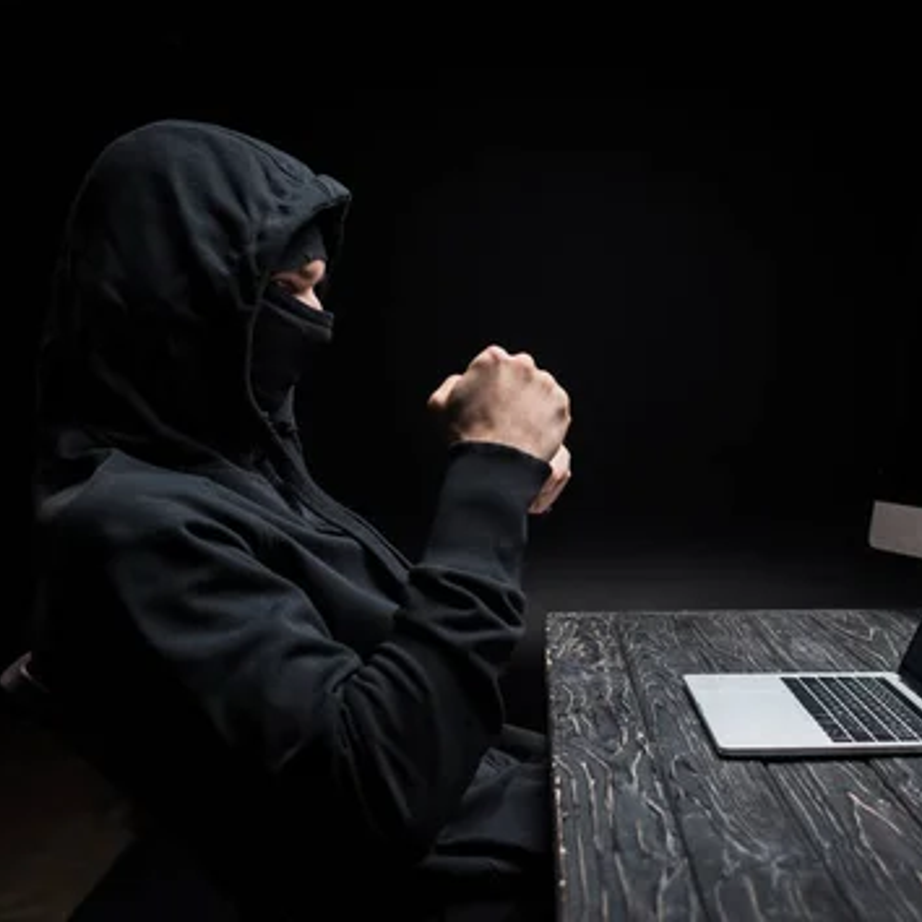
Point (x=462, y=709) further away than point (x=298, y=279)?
no
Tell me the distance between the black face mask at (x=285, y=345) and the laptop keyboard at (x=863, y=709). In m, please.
0.60 meters
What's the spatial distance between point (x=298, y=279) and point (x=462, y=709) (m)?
0.45 meters
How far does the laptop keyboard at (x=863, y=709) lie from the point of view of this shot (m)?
1.51 meters
